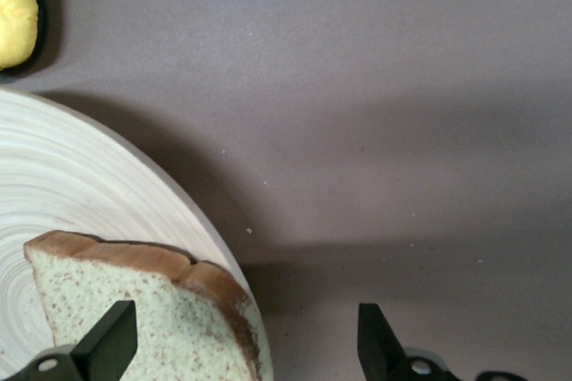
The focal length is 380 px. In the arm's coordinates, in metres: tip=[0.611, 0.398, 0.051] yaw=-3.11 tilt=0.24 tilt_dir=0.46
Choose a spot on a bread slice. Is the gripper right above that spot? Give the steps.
Bread slice: pixel (202, 355)
Where the gripper would land: (257, 296)
Gap right in the picture ≈ -0.026 m
Gap up in the picture ≈ -0.029 m
Picture right, in the arm's axes = (cos(yaw), sin(yaw)) = (cos(-3.11), sin(-3.11)) = (-1.000, -0.032)
Picture up, in the arm's axes = (-sin(yaw), cos(yaw)) = (0.032, -1.000)
Move = gap right × picture right + gap up × picture up = -0.026 × (-1.000, -0.032) + (-0.029) × (0.032, -1.000) = (0.025, 0.030) m
Goal = tip + move = (0.611, 0.398) + (0.025, 0.030) = (0.636, 0.428) m
Distance to move = √(0.025² + 0.030²) = 0.039 m
Lined up (within 0.02 m)? 0.039 ≥ 0.02, so no
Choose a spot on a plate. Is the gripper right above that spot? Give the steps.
Plate: pixel (44, 168)
Where the gripper would land: (257, 296)
Gap right in the picture ≈ -0.120 m
Gap up in the picture ≈ 0.056 m
Picture right, in the arm's axes = (cos(yaw), sin(yaw)) = (cos(-3.11), sin(-3.11)) = (-1.000, -0.032)
Picture up, in the arm's axes = (-sin(yaw), cos(yaw)) = (0.032, -1.000)
Move = gap right × picture right + gap up × picture up = -0.120 × (-1.000, -0.032) + 0.056 × (0.032, -1.000) = (0.122, -0.052) m
Goal = tip + move = (0.611, 0.398) + (0.122, -0.052) = (0.733, 0.346) m
Distance to move = √(0.122² + (-0.052)²) = 0.133 m
Lined up (within 0.02 m)? 0.133 ≥ 0.02, so no
